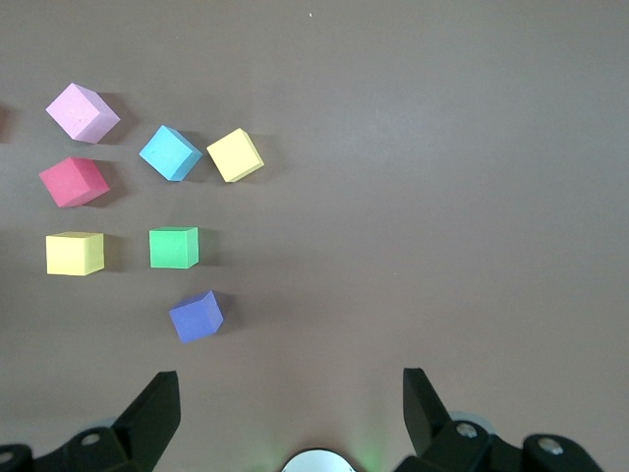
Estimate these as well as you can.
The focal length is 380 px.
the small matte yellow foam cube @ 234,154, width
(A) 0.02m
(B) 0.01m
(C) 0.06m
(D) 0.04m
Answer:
(C) 0.06m
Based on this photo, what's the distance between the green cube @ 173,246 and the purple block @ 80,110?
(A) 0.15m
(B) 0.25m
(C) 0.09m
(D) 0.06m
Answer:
(B) 0.25m
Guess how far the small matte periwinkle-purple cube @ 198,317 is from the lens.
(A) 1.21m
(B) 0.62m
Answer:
(B) 0.62m
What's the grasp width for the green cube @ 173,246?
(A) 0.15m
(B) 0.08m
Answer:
(B) 0.08m
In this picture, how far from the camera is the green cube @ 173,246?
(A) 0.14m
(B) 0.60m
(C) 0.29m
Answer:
(B) 0.60m
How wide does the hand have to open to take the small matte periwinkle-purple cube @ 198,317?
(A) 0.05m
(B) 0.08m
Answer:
(B) 0.08m
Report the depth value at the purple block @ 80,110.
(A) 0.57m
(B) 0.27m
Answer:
(A) 0.57m
